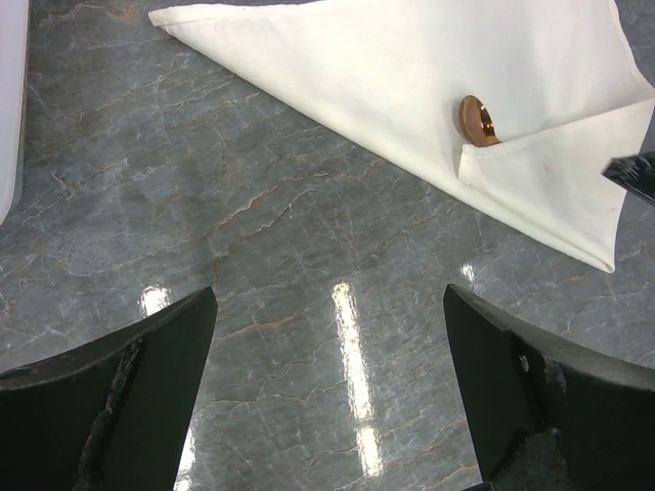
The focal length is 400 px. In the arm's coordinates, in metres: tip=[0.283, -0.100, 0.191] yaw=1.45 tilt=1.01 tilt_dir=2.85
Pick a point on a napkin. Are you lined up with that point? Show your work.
Napkin: pixel (384, 87)
Where the gripper would land if it went straight down: (272, 294)
Error right in the image ≈ 0.098 m
Error up in the image ≈ 0.185 m
Image right, in the arm's axes = (cos(yaw), sin(yaw)) = (cos(1.45), sin(1.45)) = (0.121, 0.993)
Image up, in the arm's axes = (-sin(yaw), cos(yaw)) = (-0.993, 0.121)
Move = error right · image right + error up · image up = 0.098 · (0.121, 0.993) + 0.185 · (-0.993, 0.121) = (-0.172, 0.120) m
Goal = tip + move = (0.283, -0.100) + (-0.172, 0.120) = (0.111, 0.020) m
Distance to move = √((-0.172)² + 0.120²) = 0.210 m
Lined up (within 0.02 m)? 0.210 ≥ 0.02, so no
